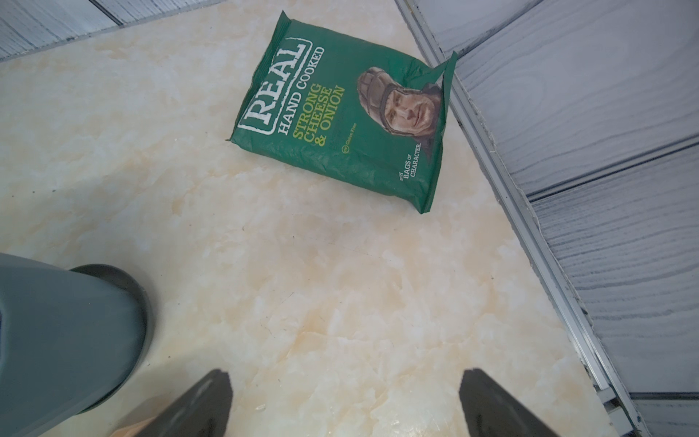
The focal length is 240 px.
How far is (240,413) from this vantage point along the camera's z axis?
0.762ft

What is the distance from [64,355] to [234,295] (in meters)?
0.12

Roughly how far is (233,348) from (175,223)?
14.7 centimetres

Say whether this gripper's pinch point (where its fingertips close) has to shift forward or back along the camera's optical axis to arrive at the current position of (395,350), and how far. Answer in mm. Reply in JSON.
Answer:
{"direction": "forward", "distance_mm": 152}

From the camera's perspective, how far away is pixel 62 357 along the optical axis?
16.0cm

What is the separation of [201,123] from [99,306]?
21.6 cm

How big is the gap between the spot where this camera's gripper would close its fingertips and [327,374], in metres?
0.17

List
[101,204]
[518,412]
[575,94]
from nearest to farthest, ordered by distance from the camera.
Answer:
[518,412] → [575,94] → [101,204]

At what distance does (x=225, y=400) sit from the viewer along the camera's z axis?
3.52 inches

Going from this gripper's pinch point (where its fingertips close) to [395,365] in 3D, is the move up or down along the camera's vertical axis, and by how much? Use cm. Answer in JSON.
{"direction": "down", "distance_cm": 7.8}

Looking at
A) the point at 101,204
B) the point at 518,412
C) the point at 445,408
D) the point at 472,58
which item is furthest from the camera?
the point at 472,58

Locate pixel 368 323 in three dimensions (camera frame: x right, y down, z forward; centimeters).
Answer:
(2.3, 9.3, 25.3)

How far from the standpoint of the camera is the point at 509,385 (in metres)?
0.24

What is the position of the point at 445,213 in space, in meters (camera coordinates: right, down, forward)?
(0.115, -0.014, 0.285)

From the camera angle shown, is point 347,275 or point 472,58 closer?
point 347,275

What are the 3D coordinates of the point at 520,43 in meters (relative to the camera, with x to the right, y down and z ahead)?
(0.208, -0.205, 0.292)

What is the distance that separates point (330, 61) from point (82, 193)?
0.33m

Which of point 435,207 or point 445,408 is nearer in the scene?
point 445,408

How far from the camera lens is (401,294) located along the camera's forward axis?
0.856 feet

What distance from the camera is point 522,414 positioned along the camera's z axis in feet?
0.22

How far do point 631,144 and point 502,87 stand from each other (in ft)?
0.51

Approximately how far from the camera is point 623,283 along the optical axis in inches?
10.24

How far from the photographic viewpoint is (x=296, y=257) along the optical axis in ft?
0.89

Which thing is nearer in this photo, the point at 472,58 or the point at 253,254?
the point at 253,254

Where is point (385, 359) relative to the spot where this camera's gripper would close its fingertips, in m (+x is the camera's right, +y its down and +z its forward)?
(0.039, 0.073, 0.150)

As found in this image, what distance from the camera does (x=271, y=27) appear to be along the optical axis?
0.36 metres

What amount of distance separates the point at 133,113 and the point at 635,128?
1.783ft
